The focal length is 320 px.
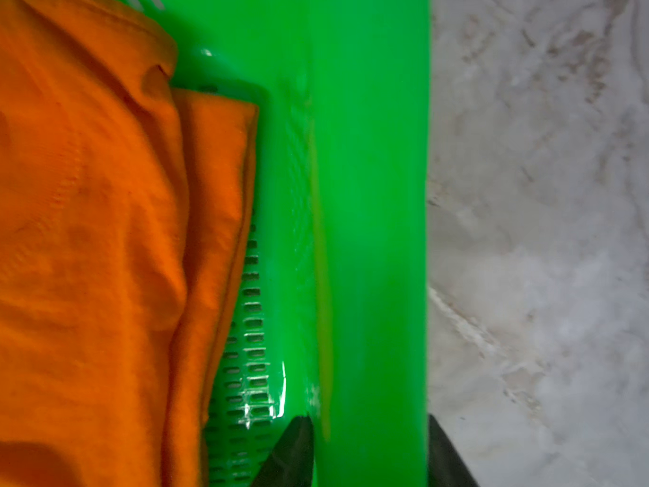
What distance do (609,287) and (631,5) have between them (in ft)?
0.393

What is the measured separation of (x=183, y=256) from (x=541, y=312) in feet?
0.540

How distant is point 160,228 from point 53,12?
0.233 ft

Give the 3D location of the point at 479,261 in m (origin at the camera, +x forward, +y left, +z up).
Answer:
(0.143, -0.074, -0.008)

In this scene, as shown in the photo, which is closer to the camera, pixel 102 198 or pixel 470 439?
pixel 102 198

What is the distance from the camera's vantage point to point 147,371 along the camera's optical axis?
129 millimetres

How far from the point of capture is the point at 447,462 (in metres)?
0.067

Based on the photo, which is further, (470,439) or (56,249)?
(470,439)

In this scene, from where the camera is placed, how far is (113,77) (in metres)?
0.119

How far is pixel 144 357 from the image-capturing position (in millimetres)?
129

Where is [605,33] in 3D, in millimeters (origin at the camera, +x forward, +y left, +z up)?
(127, -125, 87)

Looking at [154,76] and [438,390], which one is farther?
[438,390]

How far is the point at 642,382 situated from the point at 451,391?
104mm

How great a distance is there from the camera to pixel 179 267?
0.131 meters

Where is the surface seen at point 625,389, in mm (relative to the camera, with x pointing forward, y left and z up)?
(146, -159, -72)

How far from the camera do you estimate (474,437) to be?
0.154 metres

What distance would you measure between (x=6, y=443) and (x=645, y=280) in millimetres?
283

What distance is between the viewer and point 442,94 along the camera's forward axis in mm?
135

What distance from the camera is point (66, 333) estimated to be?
5.19 inches

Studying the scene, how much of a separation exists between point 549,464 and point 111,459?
204 millimetres

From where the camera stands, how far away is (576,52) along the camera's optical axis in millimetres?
129
